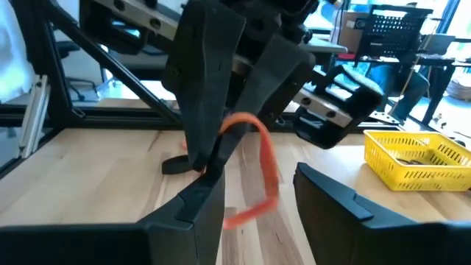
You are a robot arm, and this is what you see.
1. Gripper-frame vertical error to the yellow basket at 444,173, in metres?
The gripper should go 0.125 m down.
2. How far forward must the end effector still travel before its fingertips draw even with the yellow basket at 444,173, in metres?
Estimated 0.213 m.
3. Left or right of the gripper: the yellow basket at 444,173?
Right, that's it.
